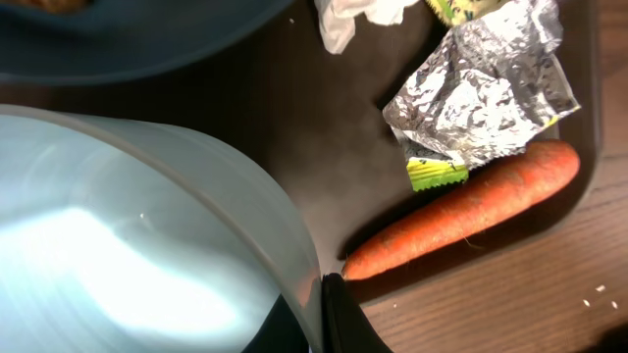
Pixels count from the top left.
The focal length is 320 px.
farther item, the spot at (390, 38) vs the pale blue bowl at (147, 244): spot at (390, 38)
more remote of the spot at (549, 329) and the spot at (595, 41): spot at (549, 329)
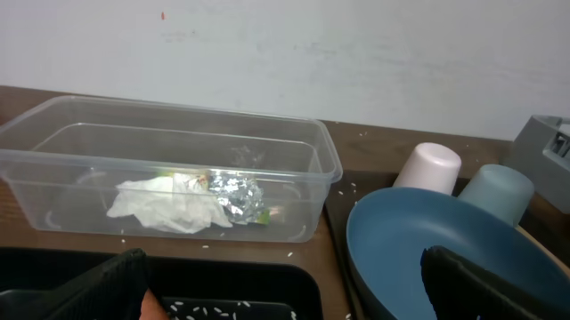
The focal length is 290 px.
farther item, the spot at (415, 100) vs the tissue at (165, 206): spot at (415, 100)
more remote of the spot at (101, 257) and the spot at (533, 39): spot at (533, 39)
